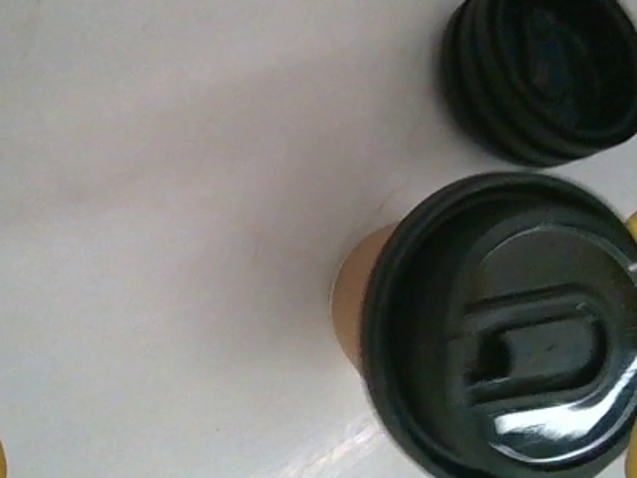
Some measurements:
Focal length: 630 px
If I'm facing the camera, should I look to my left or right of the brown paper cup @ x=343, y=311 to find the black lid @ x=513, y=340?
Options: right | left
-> left
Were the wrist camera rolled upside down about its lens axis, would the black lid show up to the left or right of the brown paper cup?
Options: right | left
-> left
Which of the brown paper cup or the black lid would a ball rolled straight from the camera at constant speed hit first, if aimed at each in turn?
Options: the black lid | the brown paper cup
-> the black lid
